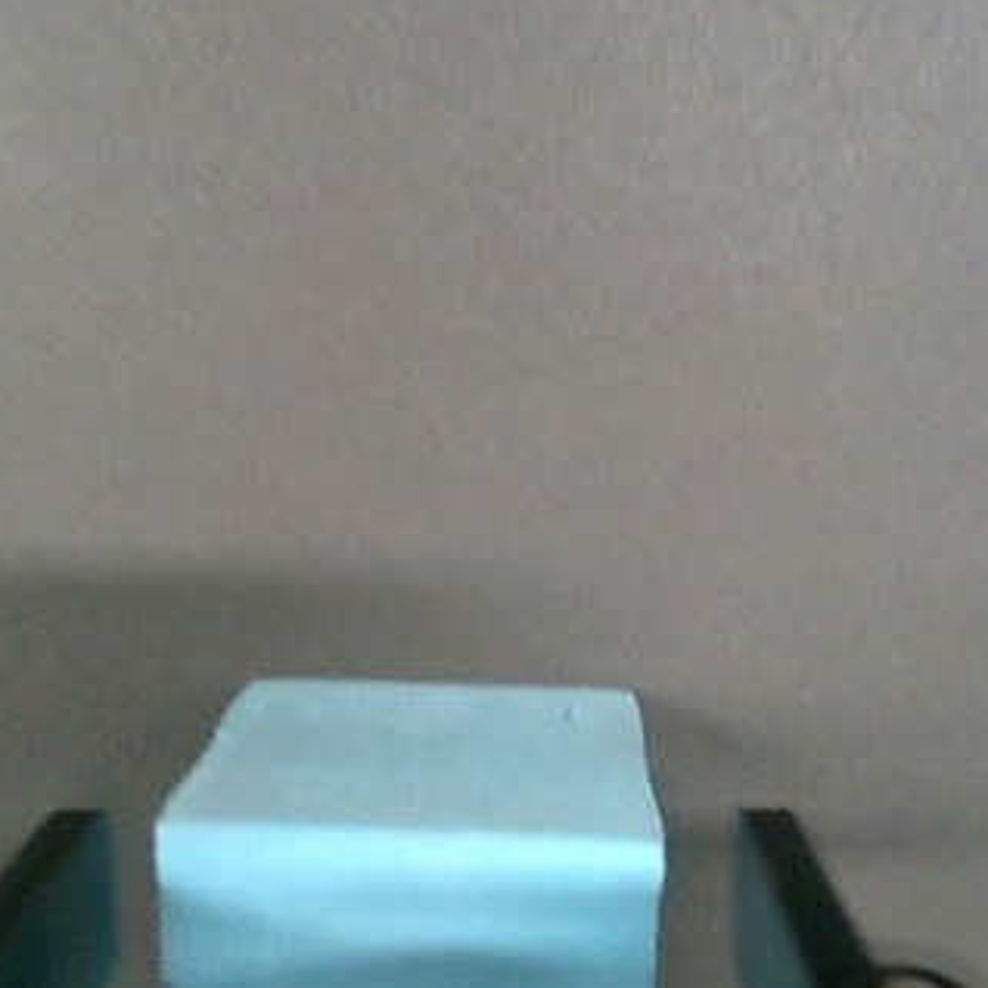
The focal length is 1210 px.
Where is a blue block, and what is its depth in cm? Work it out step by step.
Pixel: (411, 871)
Edge pixels: (162, 929), (653, 934)
Size in the image = √((653 − 162)² + (934 − 929)²) = 491 px
True size ≈ 5.6 cm
Distance = focal length × true size / size in the image = 1210 × 5.6 / 491 = 13.8 cm
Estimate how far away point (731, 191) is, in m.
0.188
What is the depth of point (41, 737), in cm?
19.6
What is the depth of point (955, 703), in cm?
19.5
